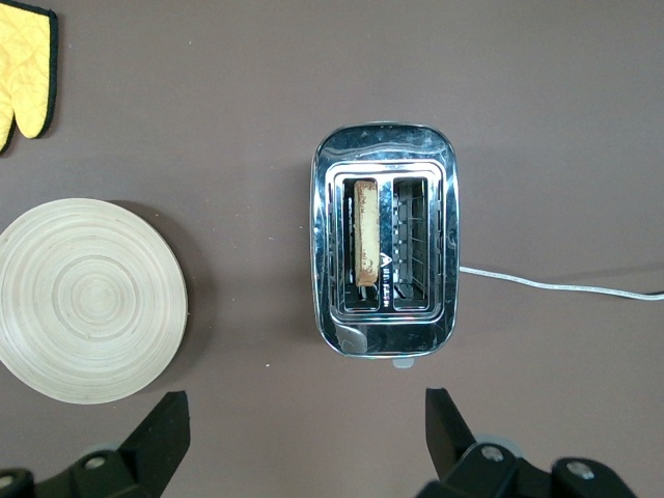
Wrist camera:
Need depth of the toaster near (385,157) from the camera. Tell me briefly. Somewhere near 40.6 centimeters.
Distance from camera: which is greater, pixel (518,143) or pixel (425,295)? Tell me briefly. pixel (518,143)
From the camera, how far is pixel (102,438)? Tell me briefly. Approximately 63.8 centimeters.
